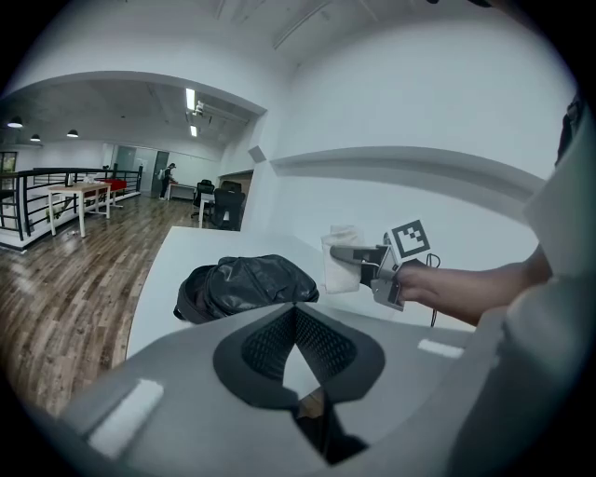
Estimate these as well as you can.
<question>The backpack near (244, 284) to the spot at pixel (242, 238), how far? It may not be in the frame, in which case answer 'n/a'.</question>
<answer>Around 57.6 centimeters.</answer>
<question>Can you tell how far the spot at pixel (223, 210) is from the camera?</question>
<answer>Looks like 223.1 centimeters.</answer>
